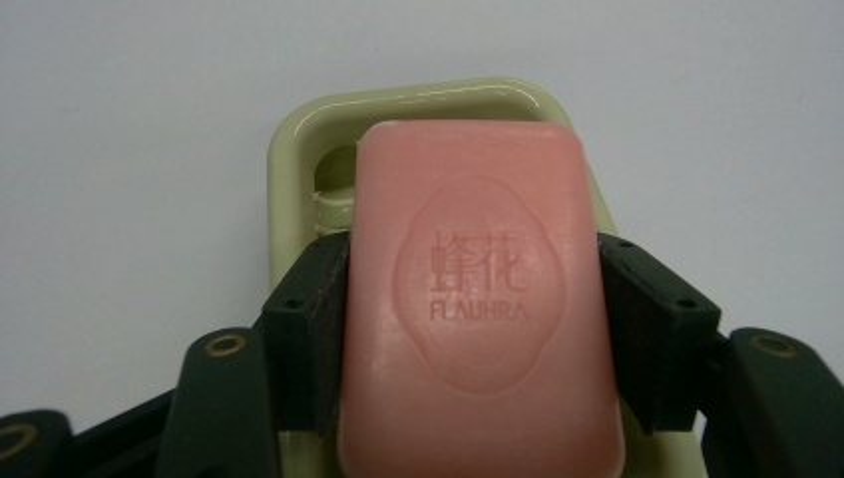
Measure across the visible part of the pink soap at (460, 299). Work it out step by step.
Real size: about 4.8 cm
Edge pixels: (349, 299), (602, 299)
Size in pixels = 602 - 349 = 253 px
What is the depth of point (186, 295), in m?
0.132
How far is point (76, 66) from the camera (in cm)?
16.8
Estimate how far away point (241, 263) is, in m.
0.136
